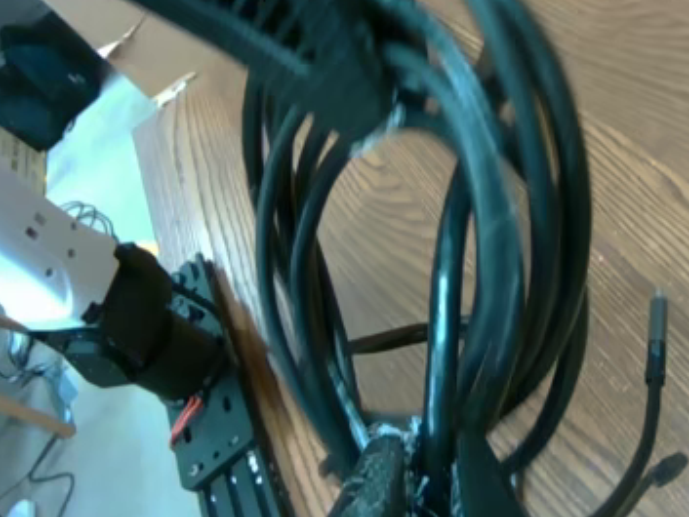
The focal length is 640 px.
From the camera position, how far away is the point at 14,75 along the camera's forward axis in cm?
329.7

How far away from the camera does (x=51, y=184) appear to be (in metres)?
3.085

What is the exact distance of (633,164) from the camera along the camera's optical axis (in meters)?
0.456

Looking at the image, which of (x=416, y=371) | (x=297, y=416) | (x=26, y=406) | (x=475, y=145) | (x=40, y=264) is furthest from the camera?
(x=26, y=406)

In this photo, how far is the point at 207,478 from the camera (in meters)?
0.497

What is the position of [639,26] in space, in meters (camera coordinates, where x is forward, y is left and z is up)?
(0.531, -0.267, 0.211)

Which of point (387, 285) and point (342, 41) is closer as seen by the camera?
point (342, 41)

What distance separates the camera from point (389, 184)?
0.606 metres

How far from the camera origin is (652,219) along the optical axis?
42.2 cm

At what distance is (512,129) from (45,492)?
2154mm

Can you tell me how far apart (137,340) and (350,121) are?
1.278ft

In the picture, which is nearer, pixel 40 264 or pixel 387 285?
pixel 40 264

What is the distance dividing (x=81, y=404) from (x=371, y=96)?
219.5 centimetres

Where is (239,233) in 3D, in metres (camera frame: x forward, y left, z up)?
(0.690, 0.106, 0.027)

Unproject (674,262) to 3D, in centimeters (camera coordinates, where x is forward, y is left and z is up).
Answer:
(39.6, -22.1, -0.3)

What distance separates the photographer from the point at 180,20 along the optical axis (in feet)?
0.403

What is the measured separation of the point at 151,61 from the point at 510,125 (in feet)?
3.073

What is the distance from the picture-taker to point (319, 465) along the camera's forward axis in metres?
0.472

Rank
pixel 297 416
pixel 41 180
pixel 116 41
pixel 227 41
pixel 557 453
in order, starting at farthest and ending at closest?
pixel 41 180, pixel 116 41, pixel 297 416, pixel 557 453, pixel 227 41

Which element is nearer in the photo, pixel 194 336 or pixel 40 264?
pixel 40 264

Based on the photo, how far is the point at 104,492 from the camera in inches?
71.80

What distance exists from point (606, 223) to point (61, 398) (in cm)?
207.1

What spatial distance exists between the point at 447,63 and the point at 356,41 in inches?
0.62
